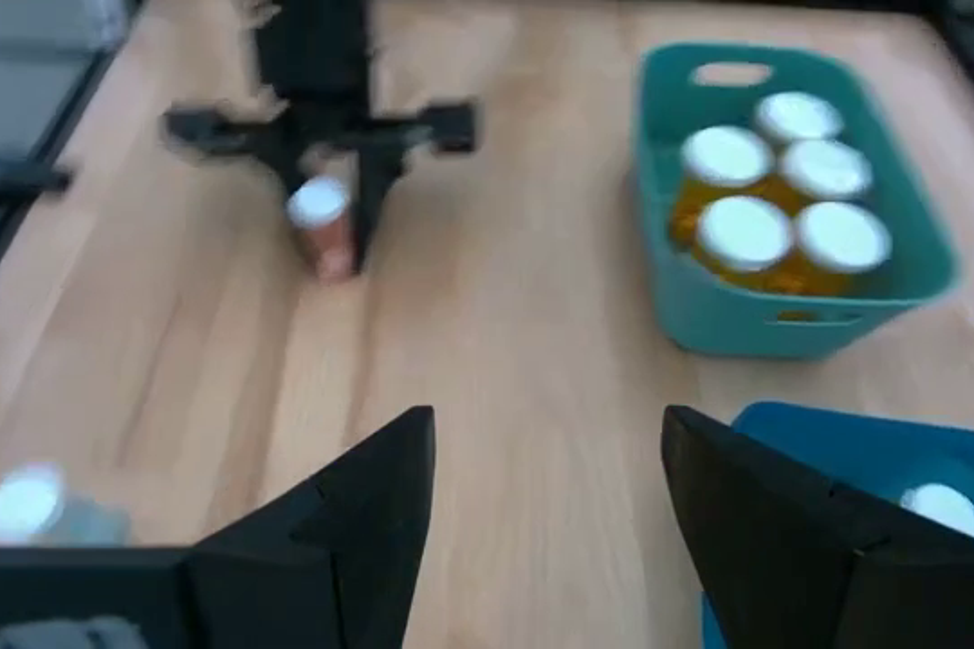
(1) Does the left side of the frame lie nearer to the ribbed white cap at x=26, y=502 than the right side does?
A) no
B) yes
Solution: B) yes
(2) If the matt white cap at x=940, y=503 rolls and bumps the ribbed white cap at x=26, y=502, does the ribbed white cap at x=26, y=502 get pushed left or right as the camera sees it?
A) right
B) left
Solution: B) left
